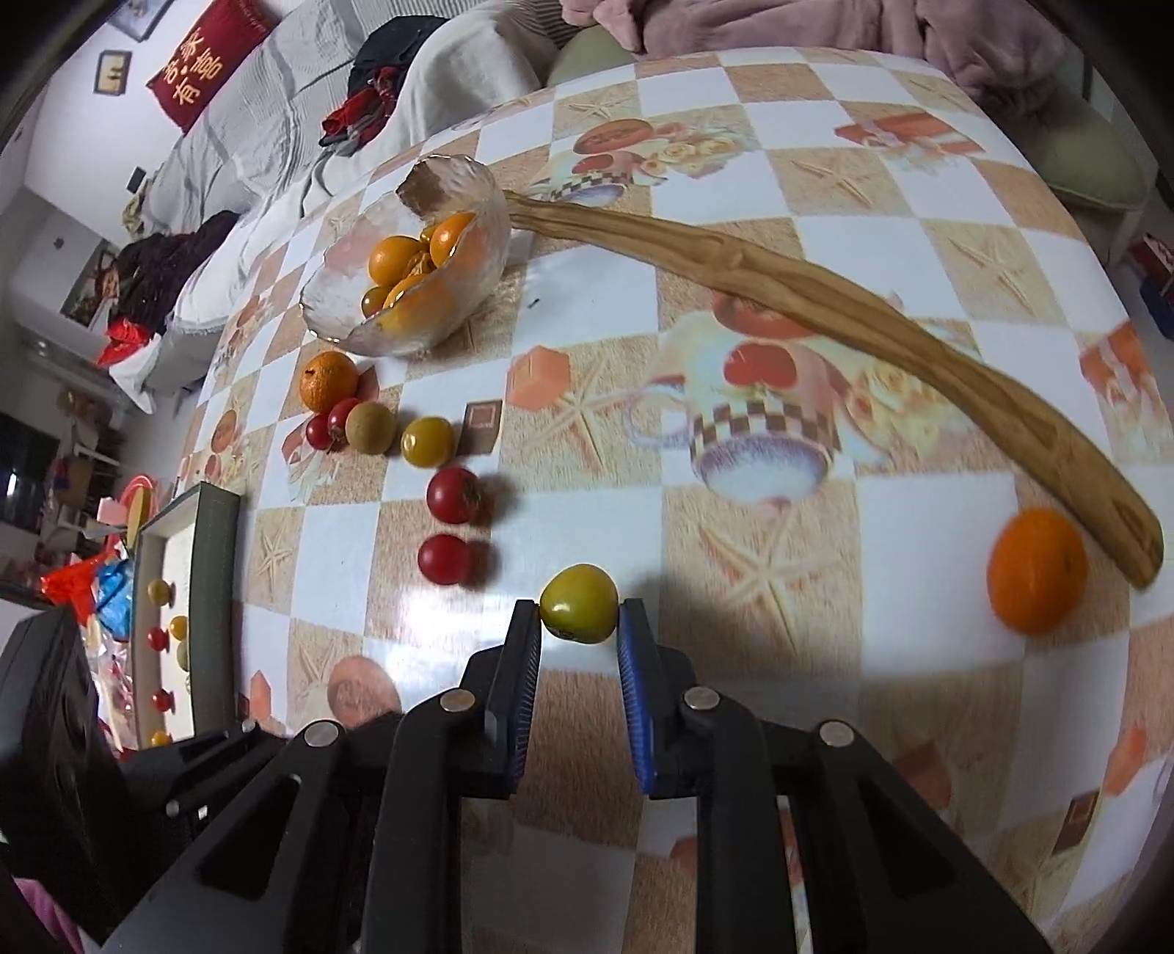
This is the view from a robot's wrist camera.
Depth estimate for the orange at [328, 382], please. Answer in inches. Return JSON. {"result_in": 8}
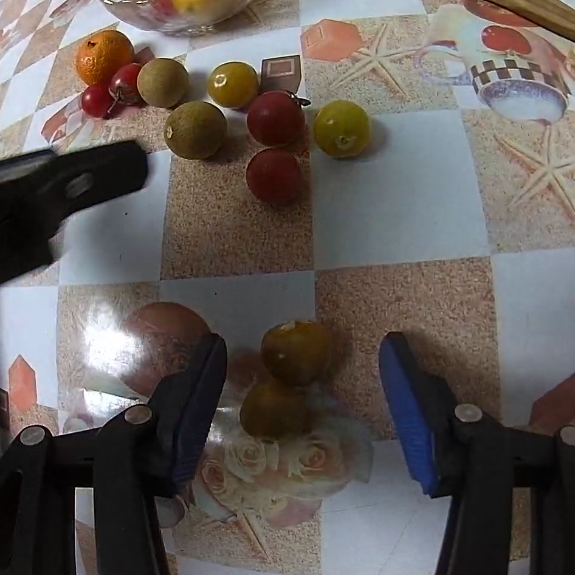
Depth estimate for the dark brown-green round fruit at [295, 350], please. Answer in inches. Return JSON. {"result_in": 5}
